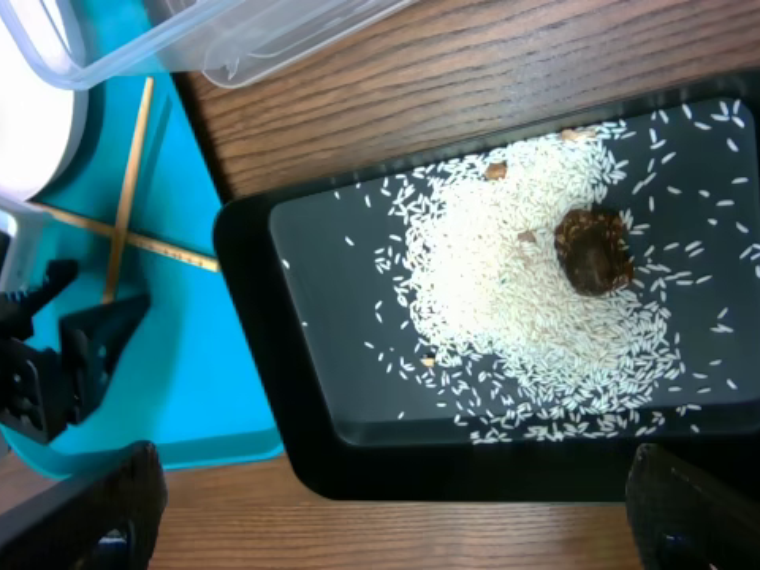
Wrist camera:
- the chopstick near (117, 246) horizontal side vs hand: left
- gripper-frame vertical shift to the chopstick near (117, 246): down: 0.049 m
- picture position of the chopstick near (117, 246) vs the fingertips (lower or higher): higher
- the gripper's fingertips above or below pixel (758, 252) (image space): below
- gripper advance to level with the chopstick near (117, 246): 0.250 m
